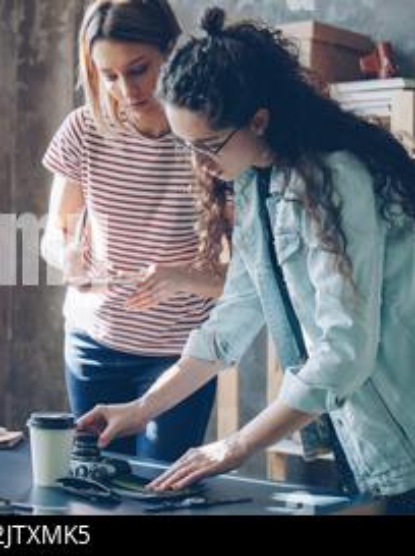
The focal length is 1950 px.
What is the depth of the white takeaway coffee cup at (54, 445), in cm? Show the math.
Endpoints: (48, 412), (54, 486)
True size ≈ 13.2 cm
Apparent size = √((54 - 48)² + (486 - 412)²) = 74 px
Distance from the camera = focal length · true size / apparent size = 1950 · 13.2 / 74 = 347.8 cm
